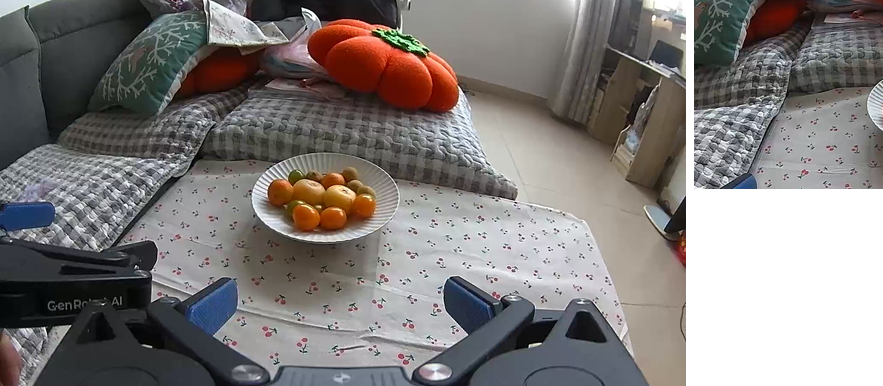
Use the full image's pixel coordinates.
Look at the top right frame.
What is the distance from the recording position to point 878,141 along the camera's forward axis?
0.416 m

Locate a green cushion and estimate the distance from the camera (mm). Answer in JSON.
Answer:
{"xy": [707, 19], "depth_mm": 620}

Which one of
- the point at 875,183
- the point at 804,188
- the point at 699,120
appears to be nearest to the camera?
the point at 875,183

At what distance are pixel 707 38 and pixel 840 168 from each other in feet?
1.388

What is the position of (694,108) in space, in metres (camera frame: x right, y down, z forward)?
(-0.227, 0.029, 0.622)

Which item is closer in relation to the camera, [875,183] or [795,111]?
[875,183]

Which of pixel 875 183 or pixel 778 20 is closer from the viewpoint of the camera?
pixel 875 183

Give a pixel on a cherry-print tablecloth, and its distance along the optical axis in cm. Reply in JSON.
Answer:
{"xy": [837, 157], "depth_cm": 41.4}

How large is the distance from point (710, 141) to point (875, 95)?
0.295 metres

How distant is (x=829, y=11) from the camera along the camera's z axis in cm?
74.5

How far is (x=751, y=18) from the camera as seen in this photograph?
711 mm

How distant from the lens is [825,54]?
576 mm

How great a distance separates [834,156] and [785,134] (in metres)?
0.111

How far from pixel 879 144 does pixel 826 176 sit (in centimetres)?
10.0

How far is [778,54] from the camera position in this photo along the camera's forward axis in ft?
2.078

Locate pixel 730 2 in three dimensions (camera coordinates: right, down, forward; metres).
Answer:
(-0.145, -0.220, 0.620)

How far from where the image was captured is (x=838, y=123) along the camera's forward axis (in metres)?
0.481

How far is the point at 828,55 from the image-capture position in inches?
22.37

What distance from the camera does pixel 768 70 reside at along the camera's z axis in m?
0.578
